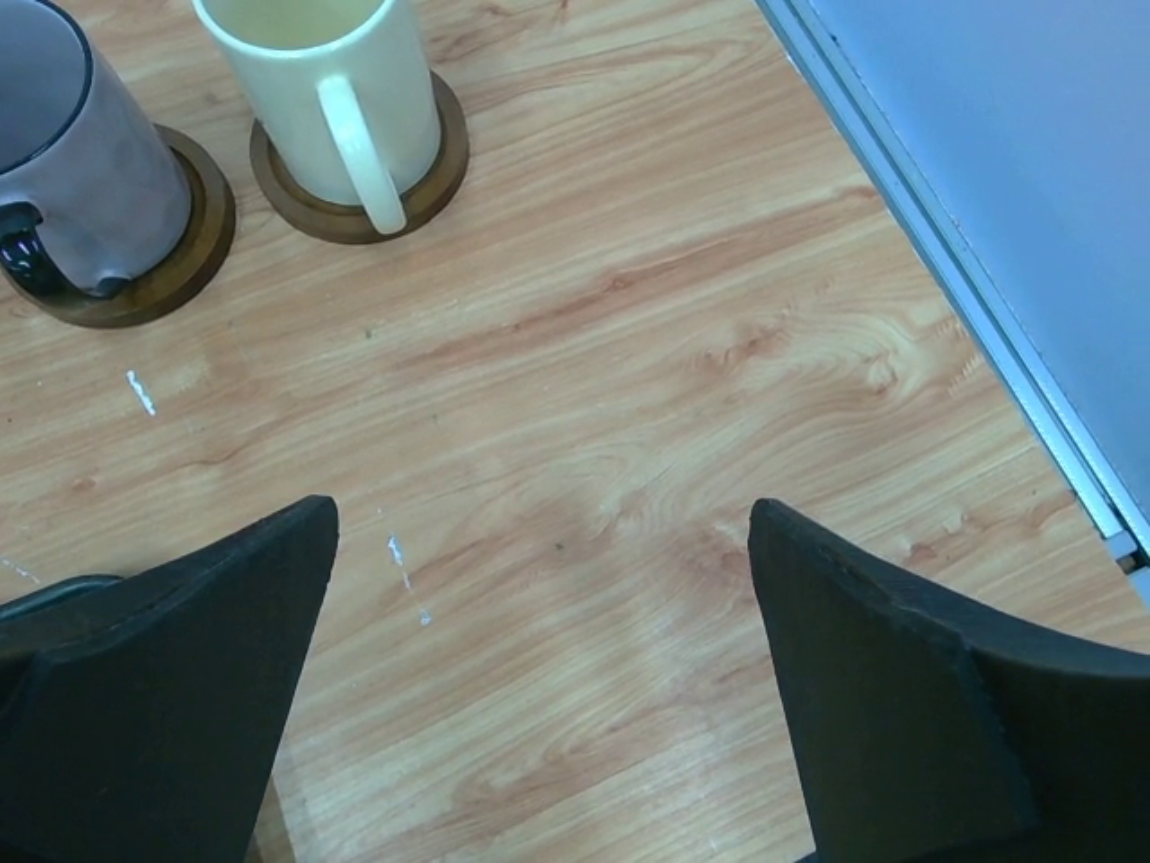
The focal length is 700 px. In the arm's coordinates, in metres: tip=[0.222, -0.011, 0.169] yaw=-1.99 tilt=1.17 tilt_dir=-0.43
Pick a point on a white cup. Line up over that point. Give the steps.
White cup: pixel (333, 72)
Where the gripper would land: (546, 585)
Offset right in the image ≈ -0.081 m
Offset up in the image ≈ 0.180 m
Image right, in the arm's axes = (cos(yaw), sin(yaw)) = (cos(-1.99), sin(-1.99)) = (-0.407, -0.913)
Image up, in the arm's axes = (-sin(yaw), cos(yaw)) = (0.913, -0.407)
Move = offset right · image right + offset up · image up = -0.081 · (-0.407, -0.913) + 0.180 · (0.913, -0.407) = (0.197, 0.001) m
Goal = tip + move = (0.222, -0.011) + (0.197, 0.001) = (0.419, -0.010) m
Distance to move = √(0.197² + 0.001²) = 0.197 m
Lined up already (within 0.02 m)? 0.197 ≥ 0.02, so no
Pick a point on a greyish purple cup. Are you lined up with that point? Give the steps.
Greyish purple cup: pixel (94, 189)
Where the gripper would land: (546, 585)
Offset right in the image ≈ -0.178 m
Offset up in the image ≈ 0.144 m
Image right, in the arm's axes = (cos(yaw), sin(yaw)) = (cos(-1.99), sin(-1.99)) = (-0.407, -0.913)
Image up, in the arm's axes = (-sin(yaw), cos(yaw)) = (0.913, -0.407)
Move = offset right · image right + offset up · image up = -0.178 · (-0.407, -0.913) + 0.144 · (0.913, -0.407) = (0.204, 0.104) m
Goal = tip + move = (0.222, -0.011) + (0.204, 0.104) = (0.426, 0.093) m
Distance to move = √(0.204² + 0.104²) = 0.229 m
Lined up (within 0.02 m)? 0.229 ≥ 0.02, so no
